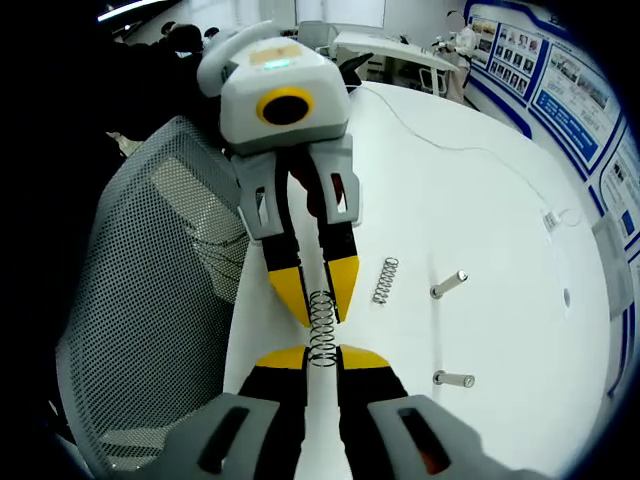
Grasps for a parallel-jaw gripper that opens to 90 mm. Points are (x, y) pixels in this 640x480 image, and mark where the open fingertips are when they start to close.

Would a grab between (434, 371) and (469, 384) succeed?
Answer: Yes

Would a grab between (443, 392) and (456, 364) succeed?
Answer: Yes

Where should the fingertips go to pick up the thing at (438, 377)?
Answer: [[438, 391], [465, 367]]

